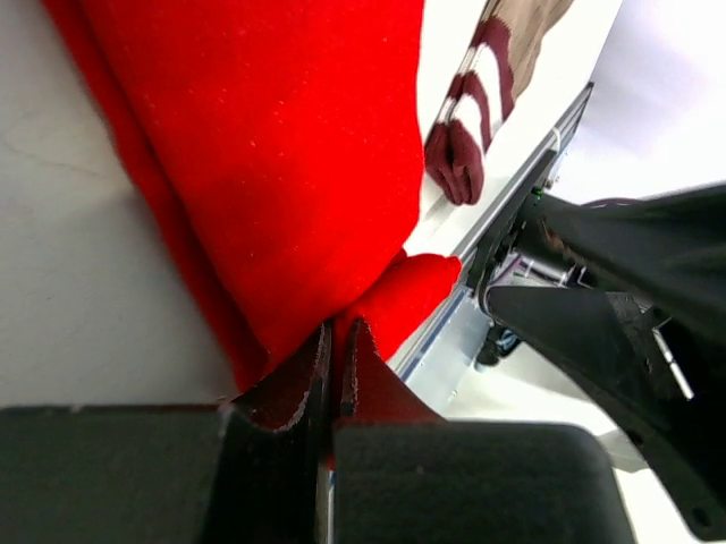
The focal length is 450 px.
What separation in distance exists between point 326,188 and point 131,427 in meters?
0.079

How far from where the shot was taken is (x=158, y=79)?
6.1 cm

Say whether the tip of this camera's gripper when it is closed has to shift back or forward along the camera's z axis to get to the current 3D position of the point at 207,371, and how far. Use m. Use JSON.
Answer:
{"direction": "back", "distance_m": 0.039}

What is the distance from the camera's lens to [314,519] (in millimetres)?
72

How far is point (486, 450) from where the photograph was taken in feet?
0.104

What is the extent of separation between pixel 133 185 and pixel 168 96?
0.051 ft

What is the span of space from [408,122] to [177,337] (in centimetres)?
8.3

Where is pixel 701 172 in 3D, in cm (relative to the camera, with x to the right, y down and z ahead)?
(44.4, -13.3, 57.3)

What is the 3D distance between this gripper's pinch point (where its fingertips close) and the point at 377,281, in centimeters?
2.0

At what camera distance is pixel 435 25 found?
13.3 centimetres

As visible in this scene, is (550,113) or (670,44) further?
(670,44)

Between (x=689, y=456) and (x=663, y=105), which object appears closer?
(x=689, y=456)

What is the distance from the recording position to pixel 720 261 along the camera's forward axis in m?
0.137

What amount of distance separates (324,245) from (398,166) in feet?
0.118

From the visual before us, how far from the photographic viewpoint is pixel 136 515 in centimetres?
2.9

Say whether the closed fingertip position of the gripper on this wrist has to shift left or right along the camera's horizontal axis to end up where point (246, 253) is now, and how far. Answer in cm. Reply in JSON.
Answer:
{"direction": "left", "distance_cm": 1.8}

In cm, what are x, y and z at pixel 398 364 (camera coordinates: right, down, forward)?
(2.4, 5.8, 29.0)

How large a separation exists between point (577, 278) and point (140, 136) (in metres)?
0.395

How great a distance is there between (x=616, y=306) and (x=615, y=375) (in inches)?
1.40

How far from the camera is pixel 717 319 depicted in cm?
12.9

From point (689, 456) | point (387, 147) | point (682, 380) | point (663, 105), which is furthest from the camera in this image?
point (663, 105)

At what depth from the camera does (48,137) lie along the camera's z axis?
5.6 cm

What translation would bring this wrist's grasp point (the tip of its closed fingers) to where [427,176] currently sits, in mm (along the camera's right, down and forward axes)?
(33, -59, 34)

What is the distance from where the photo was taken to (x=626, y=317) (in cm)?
19.3

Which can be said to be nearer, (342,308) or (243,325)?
(243,325)

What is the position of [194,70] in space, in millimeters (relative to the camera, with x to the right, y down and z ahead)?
(-24, -30, 64)

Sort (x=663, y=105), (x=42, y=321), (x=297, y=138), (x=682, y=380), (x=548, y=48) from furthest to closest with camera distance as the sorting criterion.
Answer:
1. (x=663, y=105)
2. (x=548, y=48)
3. (x=682, y=380)
4. (x=297, y=138)
5. (x=42, y=321)
